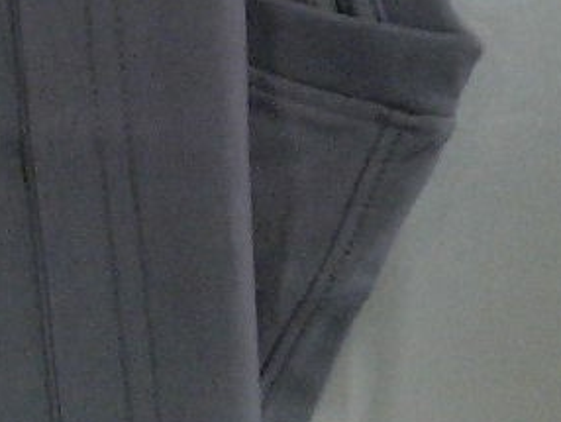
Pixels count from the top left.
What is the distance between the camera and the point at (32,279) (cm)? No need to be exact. 20
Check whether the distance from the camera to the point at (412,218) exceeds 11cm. yes
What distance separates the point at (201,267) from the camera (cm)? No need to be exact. 20
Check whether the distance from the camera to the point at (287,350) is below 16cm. no
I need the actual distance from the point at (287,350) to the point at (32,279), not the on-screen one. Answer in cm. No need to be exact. 6
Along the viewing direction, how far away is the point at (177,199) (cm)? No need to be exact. 20
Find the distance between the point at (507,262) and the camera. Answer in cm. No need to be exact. 22
